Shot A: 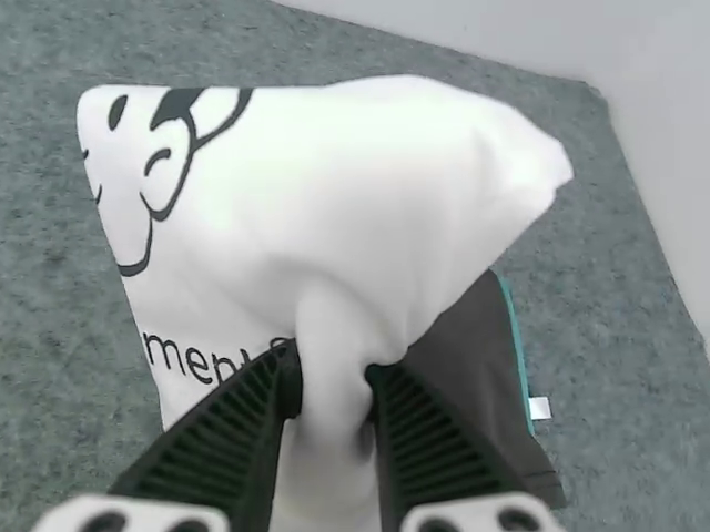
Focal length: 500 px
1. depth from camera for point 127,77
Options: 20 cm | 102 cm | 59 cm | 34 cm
34 cm
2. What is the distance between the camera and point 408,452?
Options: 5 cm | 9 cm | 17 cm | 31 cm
9 cm
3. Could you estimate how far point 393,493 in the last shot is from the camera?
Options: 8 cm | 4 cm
8 cm
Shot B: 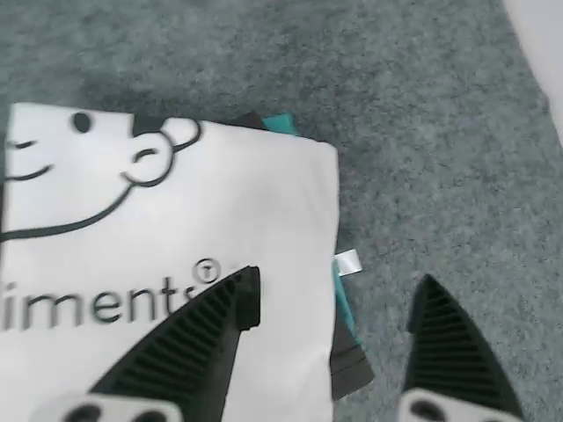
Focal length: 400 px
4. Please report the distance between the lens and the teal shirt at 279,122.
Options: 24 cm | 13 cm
24 cm
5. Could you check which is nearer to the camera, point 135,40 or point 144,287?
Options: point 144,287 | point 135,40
point 144,287
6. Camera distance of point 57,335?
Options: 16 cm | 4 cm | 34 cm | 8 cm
16 cm
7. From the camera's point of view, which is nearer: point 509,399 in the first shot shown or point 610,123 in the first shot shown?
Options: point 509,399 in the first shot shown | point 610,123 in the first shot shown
point 509,399 in the first shot shown
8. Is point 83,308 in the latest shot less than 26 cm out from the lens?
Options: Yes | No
Yes
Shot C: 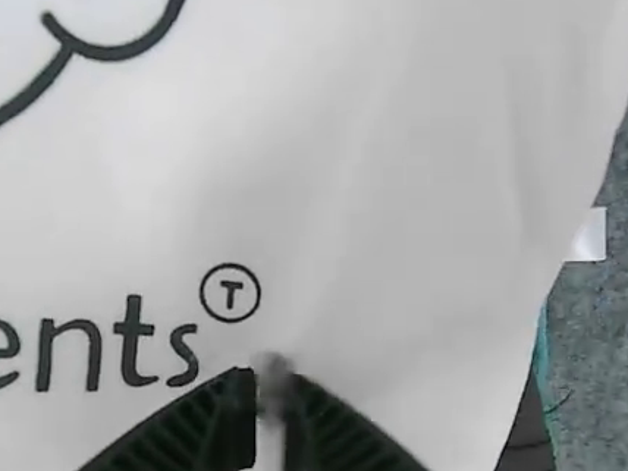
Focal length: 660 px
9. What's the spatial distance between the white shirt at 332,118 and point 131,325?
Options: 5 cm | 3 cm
5 cm
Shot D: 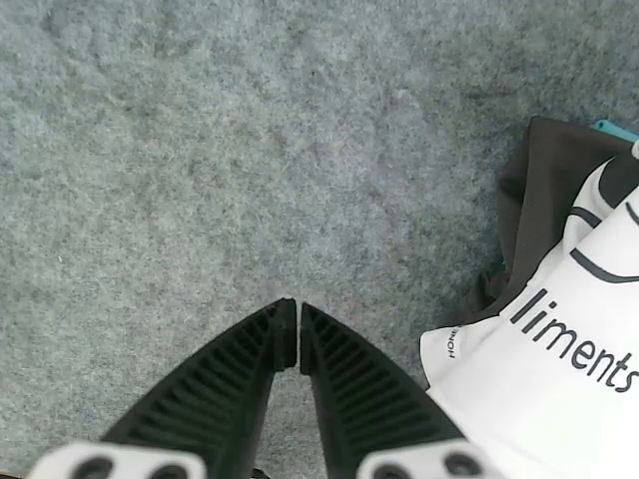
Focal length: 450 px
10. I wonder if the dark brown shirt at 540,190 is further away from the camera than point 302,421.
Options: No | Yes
No
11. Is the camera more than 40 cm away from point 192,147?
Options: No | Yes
No
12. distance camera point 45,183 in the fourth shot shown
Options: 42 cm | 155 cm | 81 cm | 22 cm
22 cm
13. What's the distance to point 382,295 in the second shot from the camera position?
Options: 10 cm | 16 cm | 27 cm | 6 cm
27 cm
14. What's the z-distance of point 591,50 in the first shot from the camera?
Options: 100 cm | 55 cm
55 cm
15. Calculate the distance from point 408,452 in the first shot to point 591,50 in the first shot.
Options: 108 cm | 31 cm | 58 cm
58 cm
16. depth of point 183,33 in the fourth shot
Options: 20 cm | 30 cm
20 cm
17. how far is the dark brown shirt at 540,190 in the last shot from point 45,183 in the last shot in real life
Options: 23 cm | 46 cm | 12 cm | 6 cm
23 cm
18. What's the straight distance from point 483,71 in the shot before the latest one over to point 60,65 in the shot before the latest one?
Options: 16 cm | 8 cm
8 cm
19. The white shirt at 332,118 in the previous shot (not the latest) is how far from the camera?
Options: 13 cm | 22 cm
13 cm
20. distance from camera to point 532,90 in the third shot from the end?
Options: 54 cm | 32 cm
32 cm
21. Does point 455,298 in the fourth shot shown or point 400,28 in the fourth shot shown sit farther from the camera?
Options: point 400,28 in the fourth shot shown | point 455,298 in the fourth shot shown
point 455,298 in the fourth shot shown
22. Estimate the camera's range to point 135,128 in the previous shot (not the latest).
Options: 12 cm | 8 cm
12 cm
